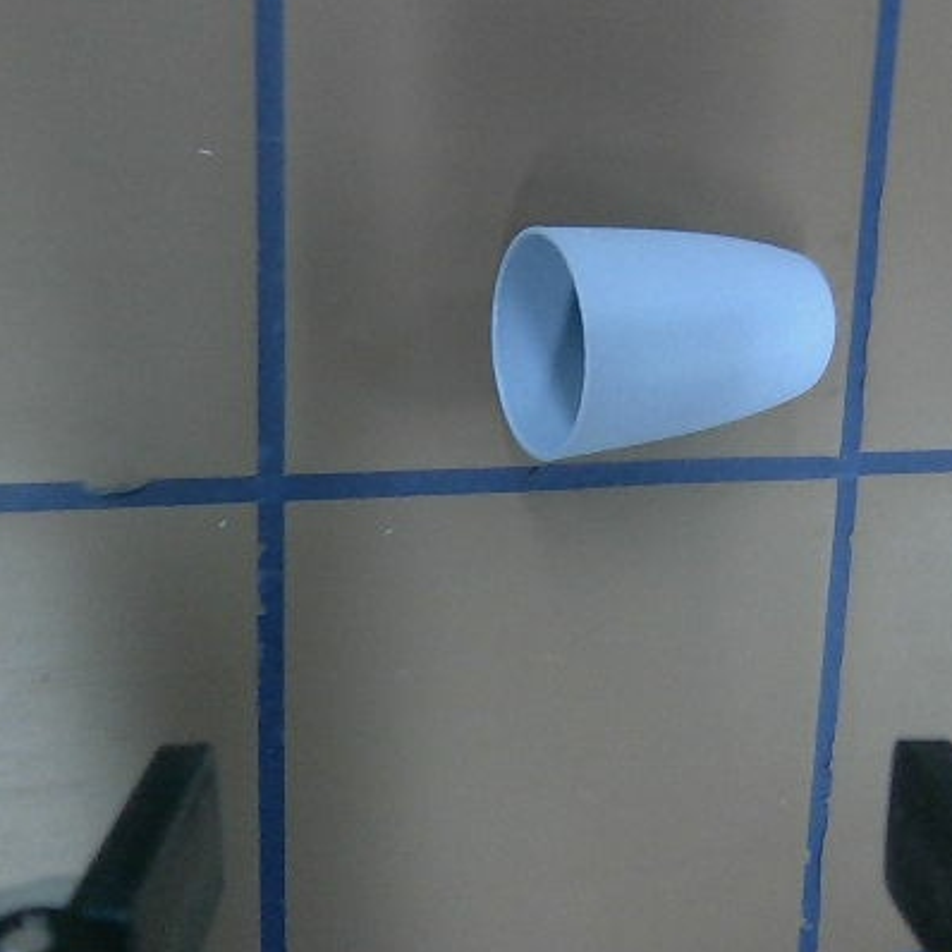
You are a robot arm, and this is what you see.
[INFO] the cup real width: 0.069 m
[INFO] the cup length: 0.120 m
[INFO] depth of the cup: 0.355 m
